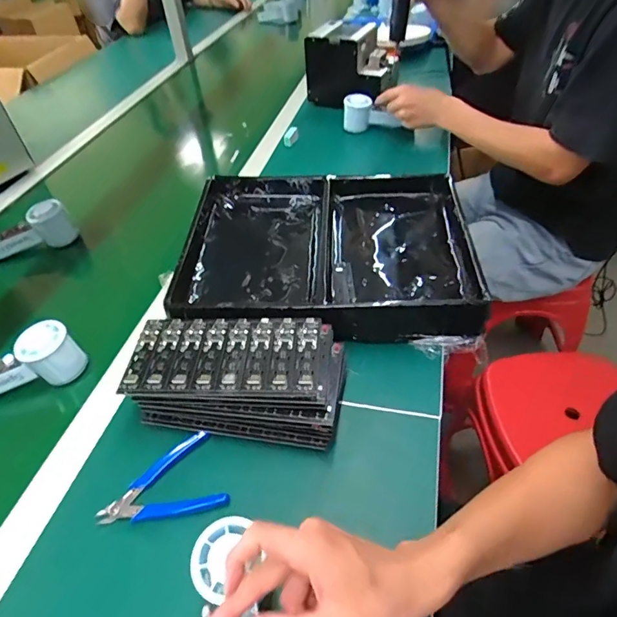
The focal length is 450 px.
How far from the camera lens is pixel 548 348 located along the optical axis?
1.51 m

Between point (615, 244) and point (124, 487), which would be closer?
point (124, 487)

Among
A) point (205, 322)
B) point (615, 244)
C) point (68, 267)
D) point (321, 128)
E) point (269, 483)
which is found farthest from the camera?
point (321, 128)

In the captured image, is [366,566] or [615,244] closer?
[366,566]

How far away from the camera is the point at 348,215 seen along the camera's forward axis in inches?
26.81

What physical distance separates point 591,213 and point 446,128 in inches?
13.54

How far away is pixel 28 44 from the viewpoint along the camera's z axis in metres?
1.82

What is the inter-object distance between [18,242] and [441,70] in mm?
1012

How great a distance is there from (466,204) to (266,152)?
0.59m

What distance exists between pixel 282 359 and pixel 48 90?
148.7 centimetres

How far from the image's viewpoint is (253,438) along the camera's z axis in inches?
17.90

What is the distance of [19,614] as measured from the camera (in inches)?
14.69

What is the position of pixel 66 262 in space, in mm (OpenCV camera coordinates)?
(-420, -80, 781)

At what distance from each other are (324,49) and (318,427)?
0.90 meters

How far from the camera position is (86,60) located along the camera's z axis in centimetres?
151.2

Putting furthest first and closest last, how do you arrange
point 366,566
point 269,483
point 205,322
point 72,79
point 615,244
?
1. point 72,79
2. point 615,244
3. point 205,322
4. point 269,483
5. point 366,566

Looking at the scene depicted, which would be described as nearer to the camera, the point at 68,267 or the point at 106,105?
the point at 68,267

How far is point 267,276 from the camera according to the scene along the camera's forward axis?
0.57 meters

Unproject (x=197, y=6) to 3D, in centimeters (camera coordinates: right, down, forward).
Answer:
(-53.7, -145.4, 216.8)

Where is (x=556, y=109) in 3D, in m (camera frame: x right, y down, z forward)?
(0.409, -0.329, 0.742)

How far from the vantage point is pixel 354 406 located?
19.06 inches

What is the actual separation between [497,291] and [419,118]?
0.39 m

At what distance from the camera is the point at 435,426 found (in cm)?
45.8
